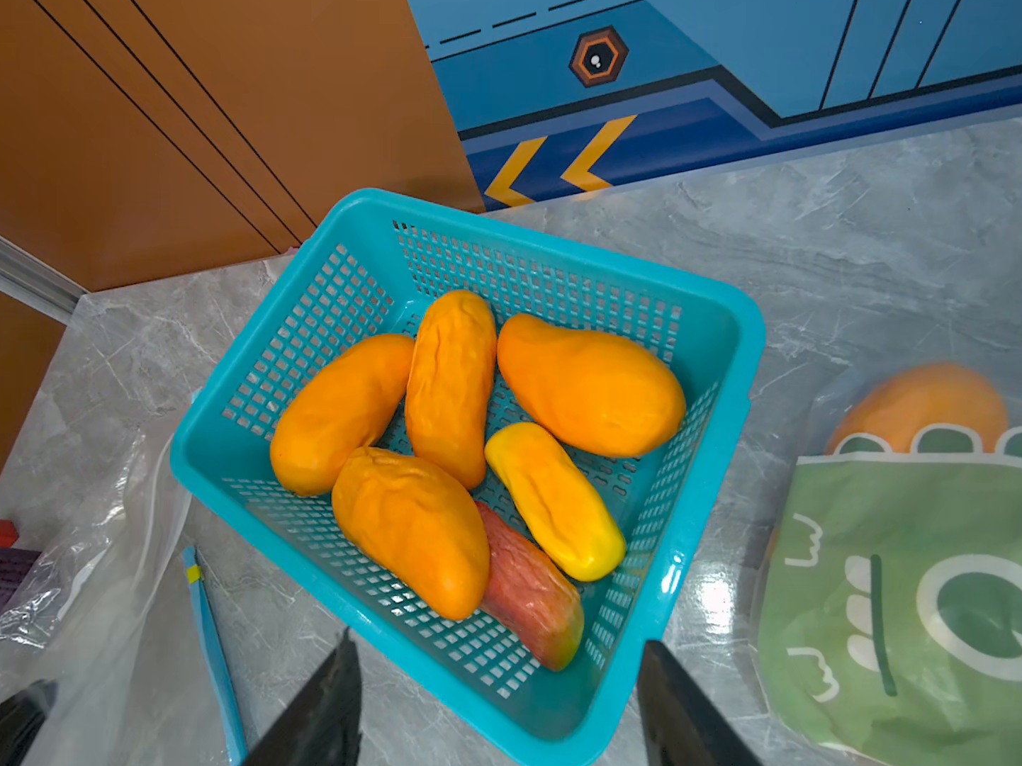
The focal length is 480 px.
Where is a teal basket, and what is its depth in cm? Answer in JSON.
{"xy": [394, 249], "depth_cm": 43.4}
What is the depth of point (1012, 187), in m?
0.37
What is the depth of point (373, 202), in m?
0.40
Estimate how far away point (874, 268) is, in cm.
37.3
